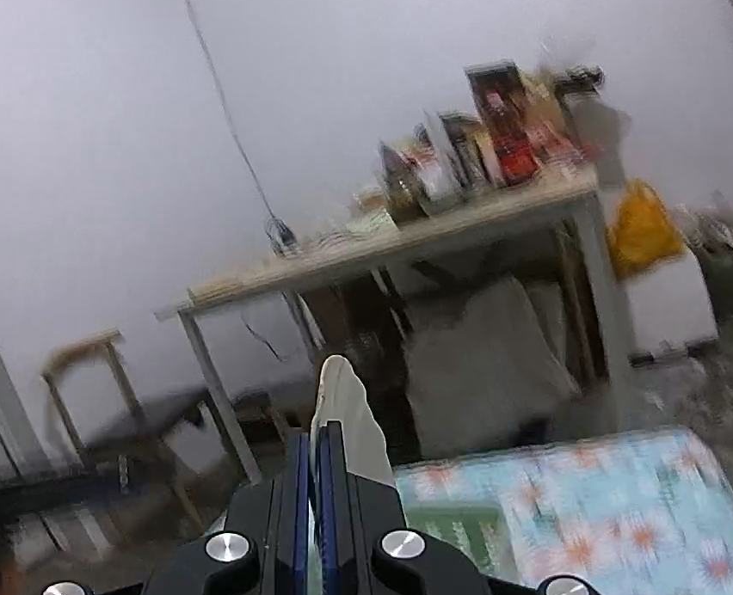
Would the spot at [280, 255] be farther from the viewpoint than the spot at [174, 236]?
A. Yes
B. No
B
how about the spot at [410, 589], is it farther than 0.046 metres from the camera
A. No
B. Yes
B
Estimate, in the real 3D scene, the distance from the spot at [451, 583] to the spot at [174, 236].
A. 1.4 metres
B. 2.3 metres
B
Where along the depth axis is the spot at [109, 297], counting from the camera?
A. 1.9 metres
B. 1.1 metres
A
Which object, the spot at [451, 583] or the spot at [691, 162], has more distance to the camera?
A. the spot at [451, 583]
B. the spot at [691, 162]
B
Depth reading at the spot at [546, 563]? Roughly is fine.
0.4 metres
How far is the spot at [546, 563] from the spot at [109, 297]?
A. 7.6 metres
B. 15.4 metres
C. 3.8 metres
D. 1.9 metres
D
